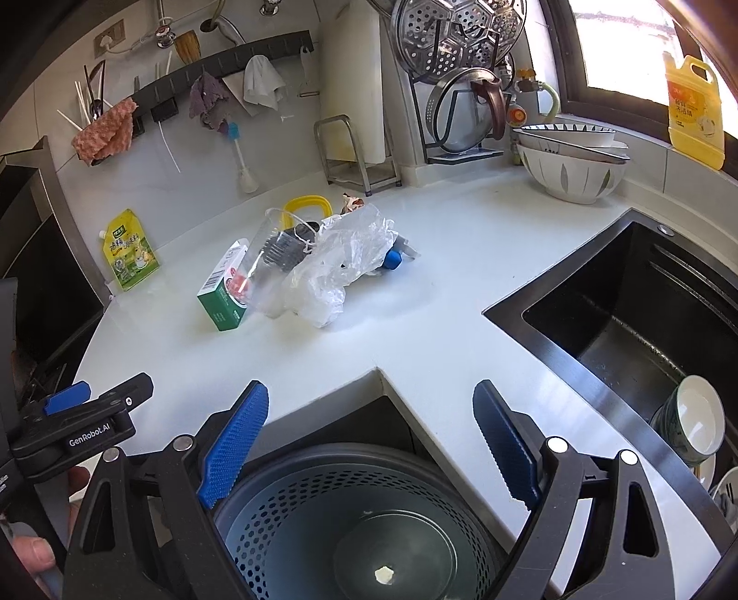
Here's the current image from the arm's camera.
In terms of distance to the camera, which is greater: the point at (512, 475) or the perforated dark bin seen at (295, 503)? the perforated dark bin seen at (295, 503)
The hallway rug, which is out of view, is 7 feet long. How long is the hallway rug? 7 feet
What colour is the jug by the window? Yellow
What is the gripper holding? The gripper isn't holding anything.
Is the point at (279, 436) farther from the camera than the yellow seasoning pouch seen at (132, 252), or is it the other way around? the yellow seasoning pouch seen at (132, 252)
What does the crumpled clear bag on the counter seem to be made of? It seems to be made of thin plastic.
